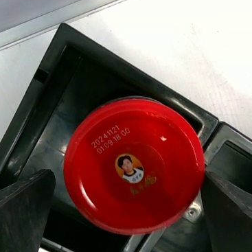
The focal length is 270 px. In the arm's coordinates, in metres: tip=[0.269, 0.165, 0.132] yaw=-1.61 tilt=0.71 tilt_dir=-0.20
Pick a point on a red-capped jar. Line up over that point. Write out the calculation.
Red-capped jar: pixel (134, 174)
Where the gripper would land: (125, 176)
Error right in the image ≈ 0.001 m
Error up in the image ≈ 0.009 m
Image right, in the arm's axes = (cos(yaw), sin(yaw)) = (cos(-1.61), sin(-1.61)) = (-0.039, -0.999)
Image up, in the arm's axes = (-sin(yaw), cos(yaw)) = (0.999, -0.039)
Move = error right * image right + error up * image up = 0.001 * (-0.039, -0.999) + 0.009 * (0.999, -0.039) = (0.009, -0.001) m
Target = tip + move = (0.269, 0.165) + (0.009, -0.001) = (0.278, 0.164) m
Distance to move = sqrt(0.009^2 + (-0.001)^2) = 0.009 m
Lined up before the move (within 0.02 m)? 0.009 < 0.02, so yes
